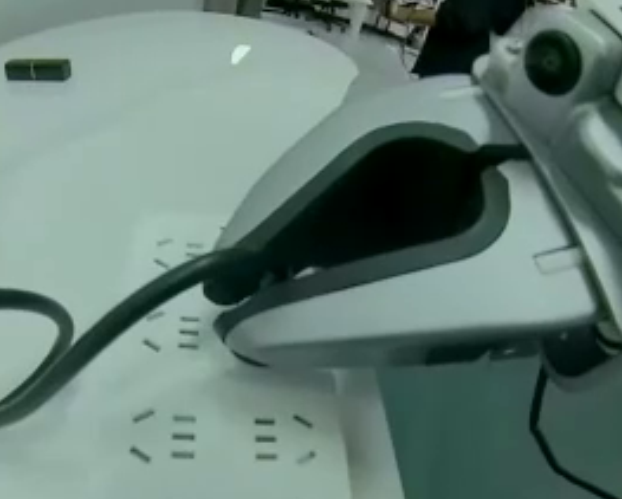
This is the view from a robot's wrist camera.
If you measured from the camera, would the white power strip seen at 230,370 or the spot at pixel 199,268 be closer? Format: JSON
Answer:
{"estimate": "spot at pixel 199,268"}
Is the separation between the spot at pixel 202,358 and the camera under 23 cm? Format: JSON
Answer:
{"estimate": true}
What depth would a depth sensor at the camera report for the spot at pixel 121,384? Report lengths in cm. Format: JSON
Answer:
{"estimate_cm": 12.5}
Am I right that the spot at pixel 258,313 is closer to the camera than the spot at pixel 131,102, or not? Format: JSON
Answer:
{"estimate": true}
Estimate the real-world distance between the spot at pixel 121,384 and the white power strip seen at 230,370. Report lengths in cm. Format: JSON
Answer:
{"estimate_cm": 4.7}
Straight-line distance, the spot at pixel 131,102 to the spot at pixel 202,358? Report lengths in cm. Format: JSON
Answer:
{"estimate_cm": 27.7}
